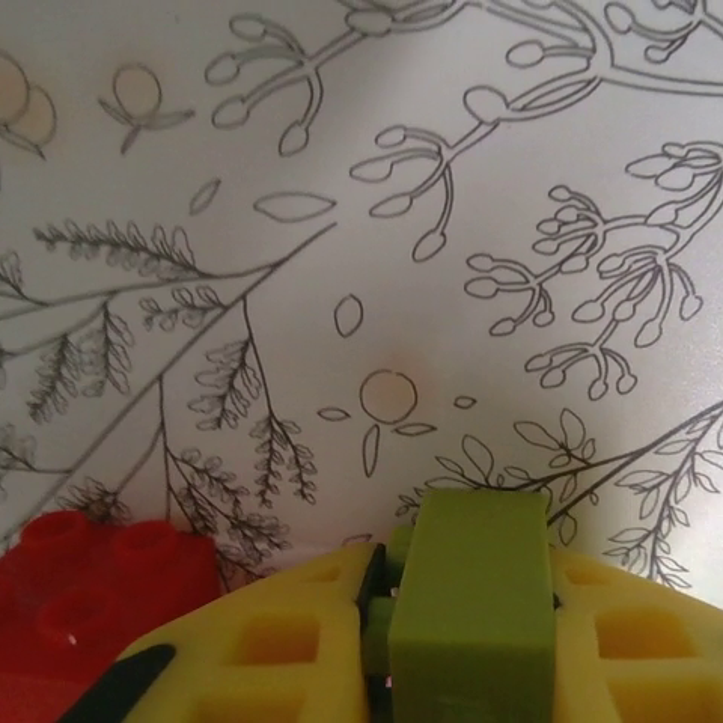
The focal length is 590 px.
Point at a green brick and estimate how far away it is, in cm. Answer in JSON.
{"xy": [472, 628], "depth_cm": 6.8}
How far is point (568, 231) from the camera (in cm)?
8.0
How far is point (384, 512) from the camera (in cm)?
9.8
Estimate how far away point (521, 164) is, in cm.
7.8
